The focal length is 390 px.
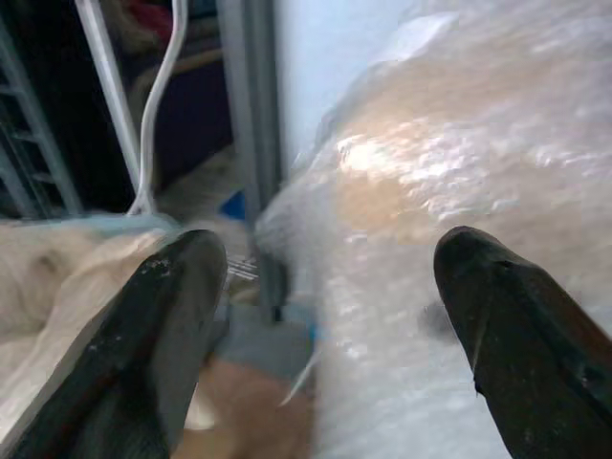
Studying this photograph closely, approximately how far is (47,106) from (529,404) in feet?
3.644

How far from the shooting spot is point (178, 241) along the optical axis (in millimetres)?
87

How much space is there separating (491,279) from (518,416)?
2.5 cm

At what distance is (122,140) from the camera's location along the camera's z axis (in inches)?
36.39

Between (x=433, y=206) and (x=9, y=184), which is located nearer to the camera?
(x=433, y=206)

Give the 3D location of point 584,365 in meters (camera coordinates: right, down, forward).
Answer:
(0.040, 0.020, 0.056)

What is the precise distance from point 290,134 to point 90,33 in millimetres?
442

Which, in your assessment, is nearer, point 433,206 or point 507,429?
point 507,429

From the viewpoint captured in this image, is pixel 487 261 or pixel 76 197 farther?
pixel 76 197

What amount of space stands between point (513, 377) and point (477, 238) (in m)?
0.030

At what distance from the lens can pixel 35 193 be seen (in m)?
1.043

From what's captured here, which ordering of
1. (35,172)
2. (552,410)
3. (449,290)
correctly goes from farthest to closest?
(35,172) > (449,290) > (552,410)

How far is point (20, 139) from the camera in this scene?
96.3cm

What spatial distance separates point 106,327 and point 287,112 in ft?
2.310

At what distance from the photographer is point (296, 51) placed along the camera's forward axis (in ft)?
2.193

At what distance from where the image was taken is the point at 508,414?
2.84 inches

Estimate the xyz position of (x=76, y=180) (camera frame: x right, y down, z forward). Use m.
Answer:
(-0.611, -0.129, 1.015)

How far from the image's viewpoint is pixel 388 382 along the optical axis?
153 mm

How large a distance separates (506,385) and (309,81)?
0.700m

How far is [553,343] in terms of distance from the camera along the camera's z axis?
0.061 metres

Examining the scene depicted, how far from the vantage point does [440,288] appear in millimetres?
102

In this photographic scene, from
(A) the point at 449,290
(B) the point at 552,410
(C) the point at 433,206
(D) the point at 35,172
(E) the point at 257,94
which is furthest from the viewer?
(D) the point at 35,172

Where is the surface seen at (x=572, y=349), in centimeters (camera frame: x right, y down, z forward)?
(4.0, 1.8, 5.8)
